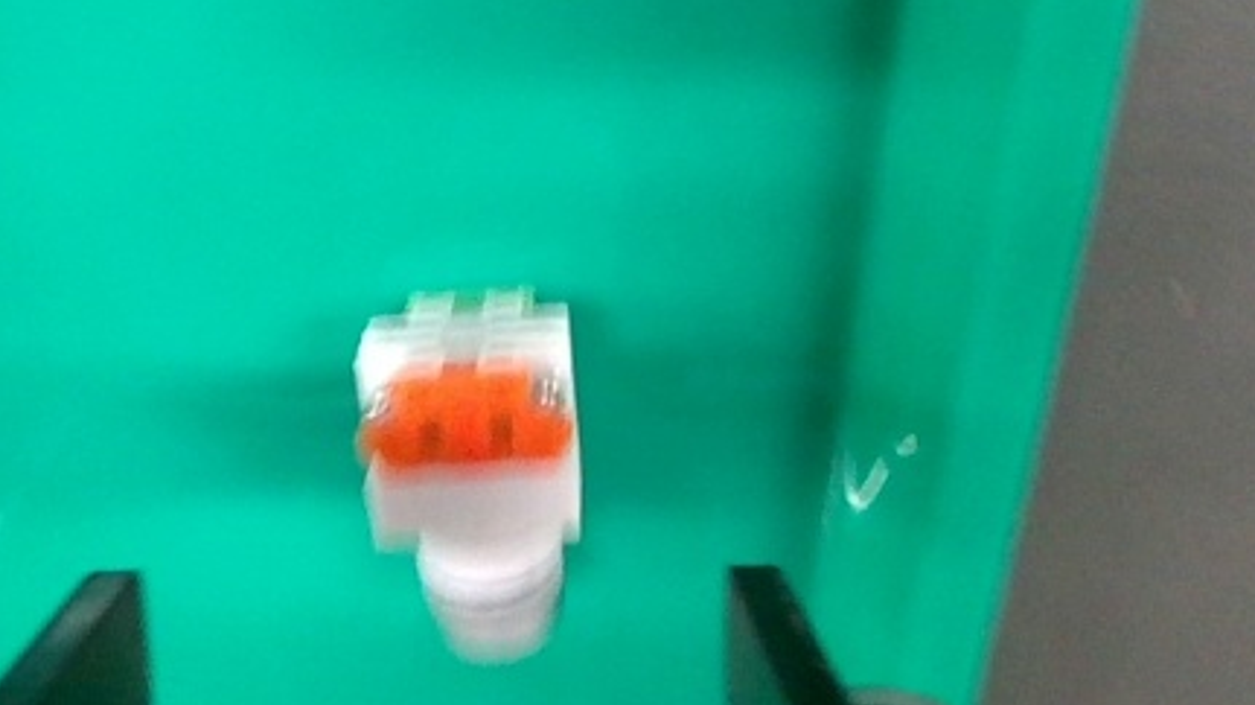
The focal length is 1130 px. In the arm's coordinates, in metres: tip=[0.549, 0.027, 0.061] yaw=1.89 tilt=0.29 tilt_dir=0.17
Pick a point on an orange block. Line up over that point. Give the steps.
Orange block: pixel (473, 450)
Where the gripper would land: (460, 499)
Gap right in the image ≈ 0.003 m
Gap up in the image ≈ 0.011 m
Image right, in the arm's axes = (cos(yaw), sin(yaw)) = (cos(1.89), sin(1.89)) = (-0.314, 0.949)
Image up, in the arm's axes = (-sin(yaw), cos(yaw)) = (-0.949, -0.314)
Move = gap right × image right + gap up × image up = 0.003 × (-0.314, 0.949) + 0.011 × (-0.949, -0.314) = (-0.011, -0.001) m
Goal = tip + move = (0.549, 0.027) + (-0.011, -0.001) = (0.538, 0.026) m
Length of the move = √((-0.011)² + (-0.001)²) = 0.011 m
Already lined up (within 0.02 m)? 0.011 < 0.02, so yes
